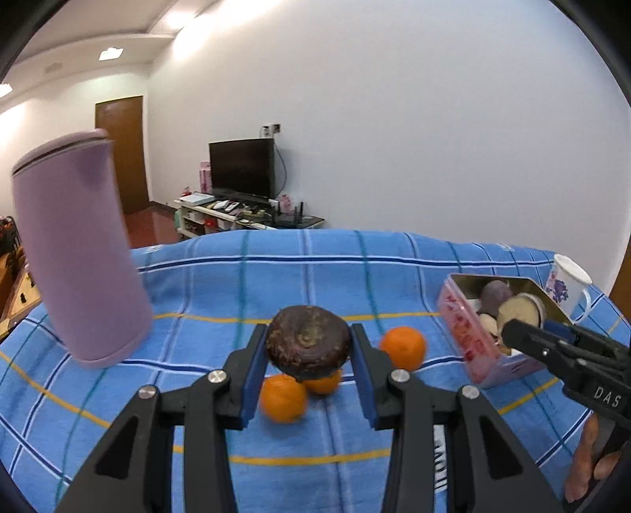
What distance separates the spot at pixel x=265, y=397 from the camera, in meters? Digits only.

0.157

What distance separates the spot at pixel x=334, y=145 from the camera, in meters? Digits only.

1.361

What distance separates the spot at pixel x=311, y=414 from the camera, in meters? Digits only.

0.169

What distance separates the spot at pixel x=191, y=84 from the camera, in meters? Digits only.

1.862

What distance separates the spot at pixel x=406, y=341 from the camera, in meters? Digits only.

0.201

What distance separates the spot at pixel x=418, y=190 from the camera, in meters? Digits only.

1.182

How far away does the spot at pixel x=160, y=268 sit from the point where this was shot, in meters? Digits only.

0.294

